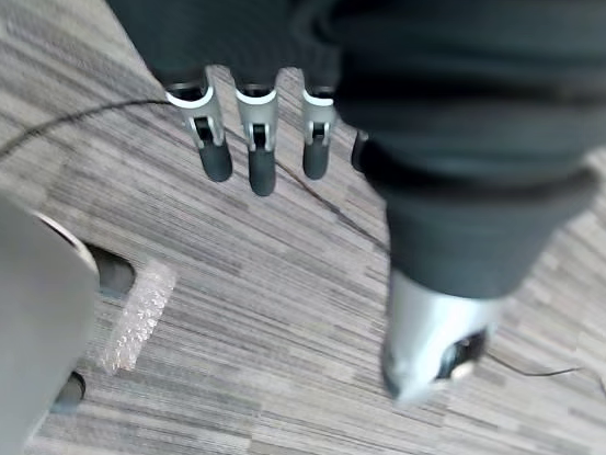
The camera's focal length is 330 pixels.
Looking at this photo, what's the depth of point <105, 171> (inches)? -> 20.7
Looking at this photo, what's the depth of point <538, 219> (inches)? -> 2.8
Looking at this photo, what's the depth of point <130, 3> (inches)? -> 2.8
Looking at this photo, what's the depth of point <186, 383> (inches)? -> 22.2
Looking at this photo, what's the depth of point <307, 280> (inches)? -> 26.5
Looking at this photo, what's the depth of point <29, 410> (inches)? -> 5.0
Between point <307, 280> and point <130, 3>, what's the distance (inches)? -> 24.5
